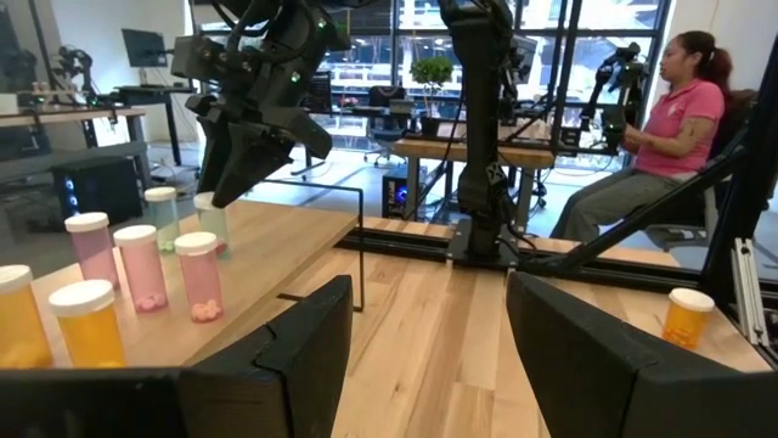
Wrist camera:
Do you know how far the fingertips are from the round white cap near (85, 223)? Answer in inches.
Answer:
The round white cap near (85, 223) is 12.3 in away.
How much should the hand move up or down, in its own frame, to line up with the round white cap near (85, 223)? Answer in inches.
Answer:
The up/down move of the end effector in its own frame that lines it up with the round white cap near (85, 223) is 1.9 in down.
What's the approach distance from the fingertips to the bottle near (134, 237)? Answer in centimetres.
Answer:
It's 16.1 cm.
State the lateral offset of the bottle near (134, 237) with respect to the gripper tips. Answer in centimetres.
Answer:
Looks like 19.6 cm to the left.
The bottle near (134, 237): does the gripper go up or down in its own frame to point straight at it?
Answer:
For pointing at the bottle near (134, 237), the required vertical shift in the gripper's own frame is down.
